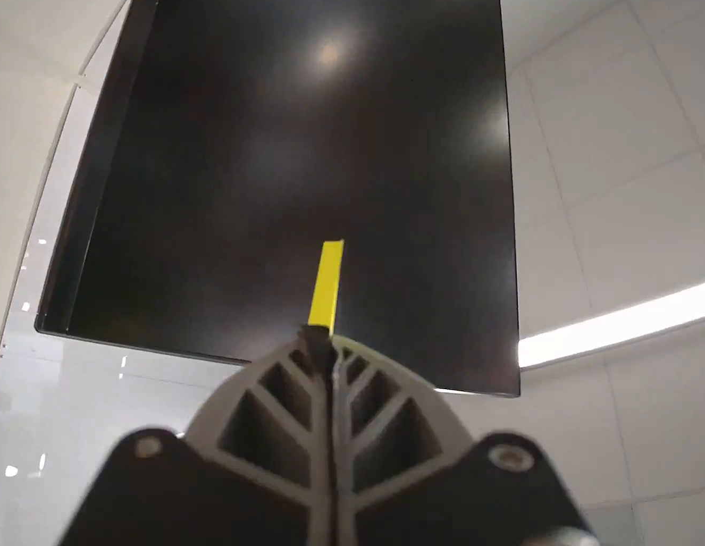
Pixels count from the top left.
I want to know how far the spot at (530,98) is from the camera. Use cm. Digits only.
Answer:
254.4
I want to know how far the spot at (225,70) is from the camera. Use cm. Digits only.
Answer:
31.3
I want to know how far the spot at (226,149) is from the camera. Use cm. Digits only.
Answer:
30.5
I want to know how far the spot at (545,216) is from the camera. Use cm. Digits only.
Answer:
234.4
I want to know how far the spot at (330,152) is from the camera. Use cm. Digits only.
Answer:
35.5
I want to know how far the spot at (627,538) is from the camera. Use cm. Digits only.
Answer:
178.3
